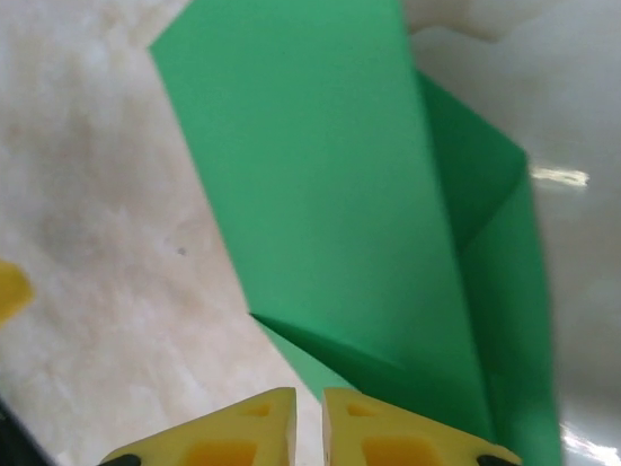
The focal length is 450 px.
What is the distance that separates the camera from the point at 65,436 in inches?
10.11

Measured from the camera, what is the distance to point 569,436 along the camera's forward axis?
104mm

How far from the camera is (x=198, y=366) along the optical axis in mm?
180

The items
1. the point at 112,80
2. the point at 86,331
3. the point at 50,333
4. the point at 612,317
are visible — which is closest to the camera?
the point at 612,317

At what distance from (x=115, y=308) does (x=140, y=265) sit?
0.03m

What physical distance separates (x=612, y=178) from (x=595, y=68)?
0.02 meters

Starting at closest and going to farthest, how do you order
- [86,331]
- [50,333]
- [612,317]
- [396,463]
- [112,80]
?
[396,463] < [612,317] < [112,80] < [86,331] < [50,333]

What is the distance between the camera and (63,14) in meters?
0.21

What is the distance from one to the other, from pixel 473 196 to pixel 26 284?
16.2 centimetres

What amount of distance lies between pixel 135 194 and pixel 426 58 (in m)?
0.14

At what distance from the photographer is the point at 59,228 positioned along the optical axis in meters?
0.24

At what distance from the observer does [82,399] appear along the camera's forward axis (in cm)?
24.0

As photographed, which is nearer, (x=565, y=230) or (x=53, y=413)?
(x=565, y=230)

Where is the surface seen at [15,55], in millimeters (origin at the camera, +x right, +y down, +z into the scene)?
(-166, -100, 248)

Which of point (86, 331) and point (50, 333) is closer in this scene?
point (86, 331)

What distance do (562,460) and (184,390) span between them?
0.465 ft

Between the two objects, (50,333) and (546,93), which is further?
(50,333)

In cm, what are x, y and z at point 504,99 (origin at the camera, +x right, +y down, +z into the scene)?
(4.6, -3.2, 10.6)

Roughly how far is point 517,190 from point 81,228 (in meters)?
0.20

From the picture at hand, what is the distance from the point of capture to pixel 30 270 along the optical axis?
26.1cm

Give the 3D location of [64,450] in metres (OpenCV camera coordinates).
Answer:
(-0.148, 0.131, 0.260)

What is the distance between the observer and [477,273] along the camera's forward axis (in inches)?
3.92

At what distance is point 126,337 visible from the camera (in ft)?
0.69
